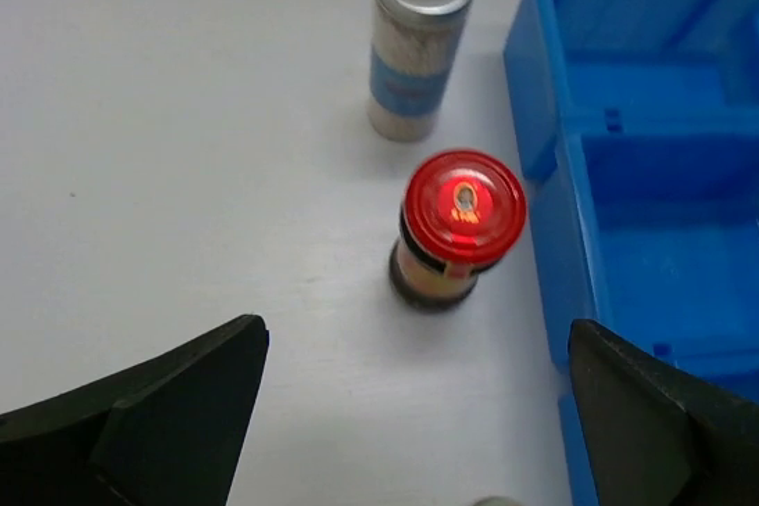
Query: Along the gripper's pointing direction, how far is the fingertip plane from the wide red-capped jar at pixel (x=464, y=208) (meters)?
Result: 0.124 m more.
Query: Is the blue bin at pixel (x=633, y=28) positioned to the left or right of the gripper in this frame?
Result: Hmm, right.
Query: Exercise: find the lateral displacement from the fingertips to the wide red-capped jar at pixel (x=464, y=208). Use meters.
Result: From here, 0.020 m to the right.
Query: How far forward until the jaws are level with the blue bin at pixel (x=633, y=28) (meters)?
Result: Approx. 0.381 m.
